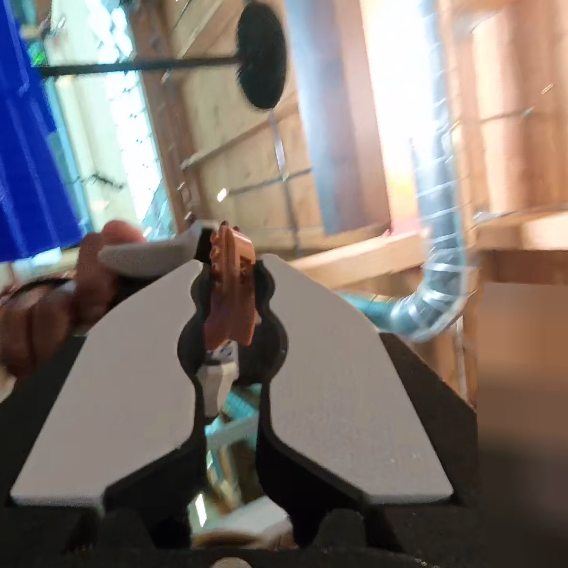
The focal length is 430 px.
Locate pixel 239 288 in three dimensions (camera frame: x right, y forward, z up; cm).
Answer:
(-1.5, 13.4, -0.2)

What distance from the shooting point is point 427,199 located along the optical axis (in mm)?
2178

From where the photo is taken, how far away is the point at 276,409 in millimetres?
76

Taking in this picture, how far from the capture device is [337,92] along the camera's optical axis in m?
2.506

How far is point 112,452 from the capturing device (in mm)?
66

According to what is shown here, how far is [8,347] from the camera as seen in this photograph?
0.201m

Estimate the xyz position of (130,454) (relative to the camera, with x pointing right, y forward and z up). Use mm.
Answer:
(-25, 66, -28)

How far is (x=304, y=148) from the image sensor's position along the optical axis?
13.801 feet

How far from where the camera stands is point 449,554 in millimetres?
58

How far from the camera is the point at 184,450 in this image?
0.068 meters

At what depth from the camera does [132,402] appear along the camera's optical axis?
0.075 metres
